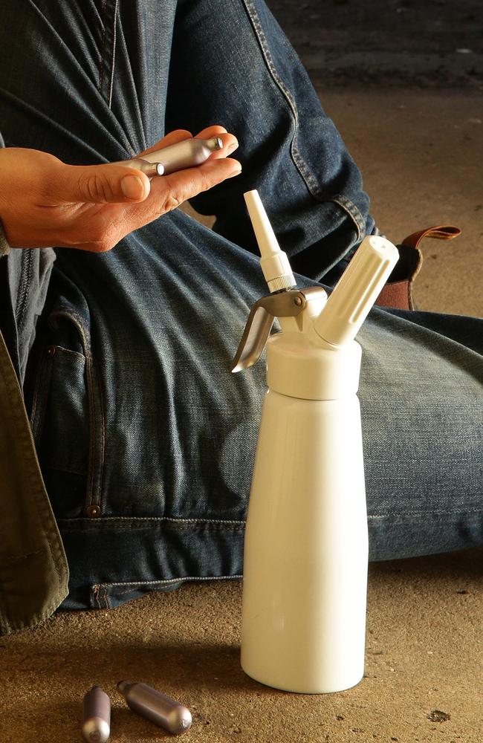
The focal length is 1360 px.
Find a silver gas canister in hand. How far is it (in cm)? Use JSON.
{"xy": [174, 157], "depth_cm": 84.2}
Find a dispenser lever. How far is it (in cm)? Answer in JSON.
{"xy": [265, 325], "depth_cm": 84.8}
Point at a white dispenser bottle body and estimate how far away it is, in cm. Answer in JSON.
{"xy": [306, 547], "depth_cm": 81.7}
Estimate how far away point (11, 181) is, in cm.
84.0
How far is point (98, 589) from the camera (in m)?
0.933
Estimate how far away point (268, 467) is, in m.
0.822
